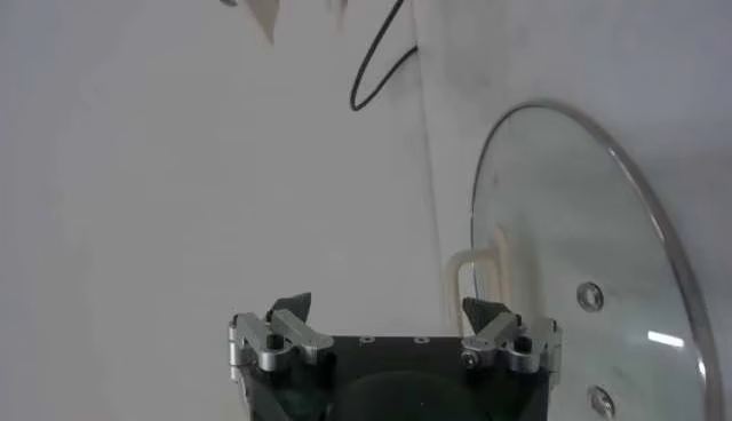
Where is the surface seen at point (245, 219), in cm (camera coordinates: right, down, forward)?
(-19.5, 1.1, 59.7)

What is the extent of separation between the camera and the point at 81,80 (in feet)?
1.873

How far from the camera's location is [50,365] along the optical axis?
0.584 m

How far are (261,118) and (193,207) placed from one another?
176 millimetres

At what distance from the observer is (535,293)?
0.894 feet

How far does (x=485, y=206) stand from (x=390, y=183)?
0.263 m

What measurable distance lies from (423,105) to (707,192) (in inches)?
19.30

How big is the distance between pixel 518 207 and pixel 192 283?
0.512 meters

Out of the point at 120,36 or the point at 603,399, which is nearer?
the point at 603,399

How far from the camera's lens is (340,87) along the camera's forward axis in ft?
1.970

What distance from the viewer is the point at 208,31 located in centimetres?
57.8

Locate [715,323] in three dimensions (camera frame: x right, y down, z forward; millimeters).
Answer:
(130, 41, 139)

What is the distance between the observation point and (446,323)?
0.622m

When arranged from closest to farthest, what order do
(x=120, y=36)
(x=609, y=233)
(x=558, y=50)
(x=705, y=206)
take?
(x=705, y=206) < (x=609, y=233) < (x=558, y=50) < (x=120, y=36)

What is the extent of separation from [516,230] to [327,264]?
1.218ft

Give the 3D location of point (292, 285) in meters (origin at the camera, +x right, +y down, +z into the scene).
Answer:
(-0.122, 0.118, 0.606)

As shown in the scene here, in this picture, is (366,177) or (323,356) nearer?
(323,356)

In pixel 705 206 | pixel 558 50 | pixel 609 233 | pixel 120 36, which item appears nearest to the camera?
pixel 705 206

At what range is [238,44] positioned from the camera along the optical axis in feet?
1.914

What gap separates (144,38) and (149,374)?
52.5cm

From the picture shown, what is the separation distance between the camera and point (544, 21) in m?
0.230

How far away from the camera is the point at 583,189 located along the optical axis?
0.203 m
